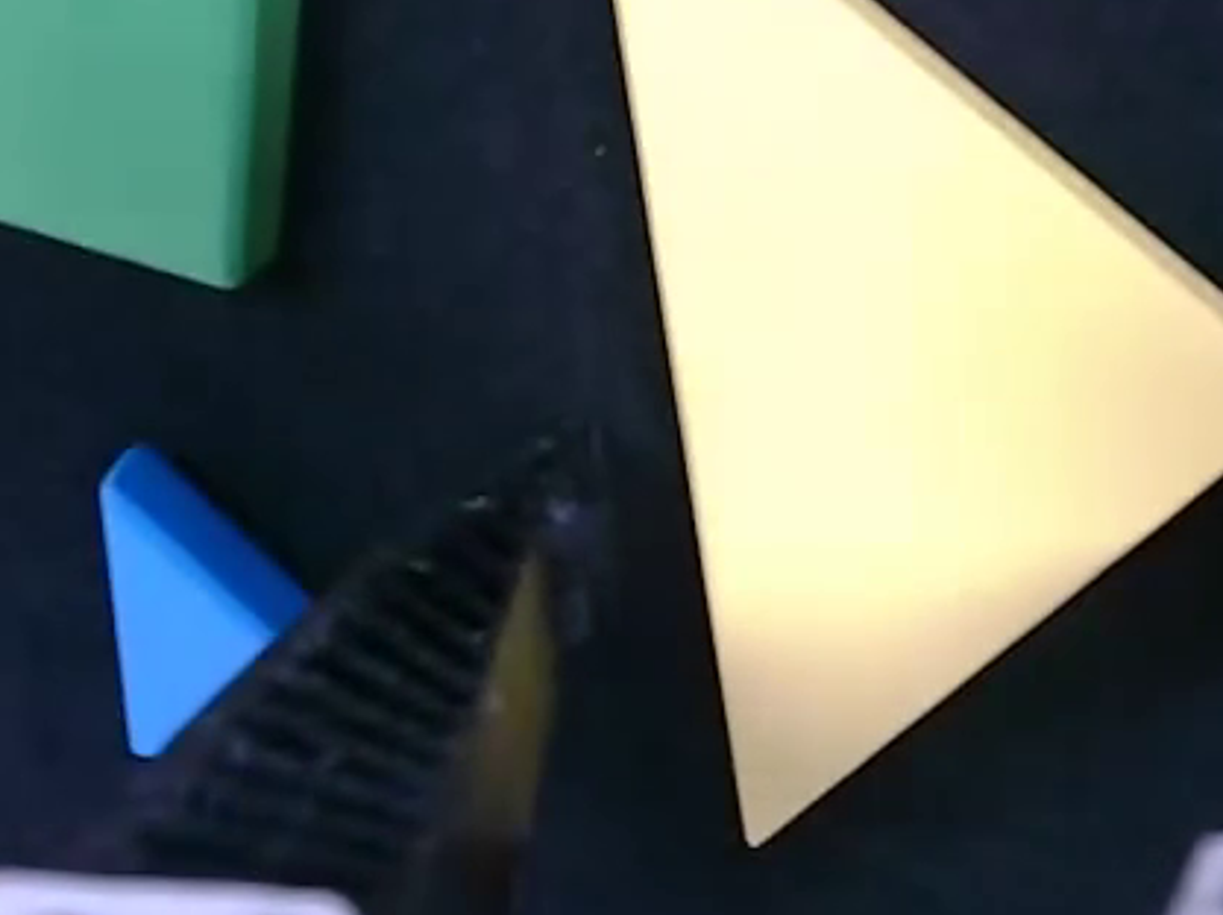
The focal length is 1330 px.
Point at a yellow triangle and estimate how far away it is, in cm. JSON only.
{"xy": [954, 382], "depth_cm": 10.9}
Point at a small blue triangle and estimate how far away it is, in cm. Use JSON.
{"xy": [200, 602], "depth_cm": 12.2}
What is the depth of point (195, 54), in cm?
9.9
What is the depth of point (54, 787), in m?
0.150
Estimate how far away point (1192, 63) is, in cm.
9.9
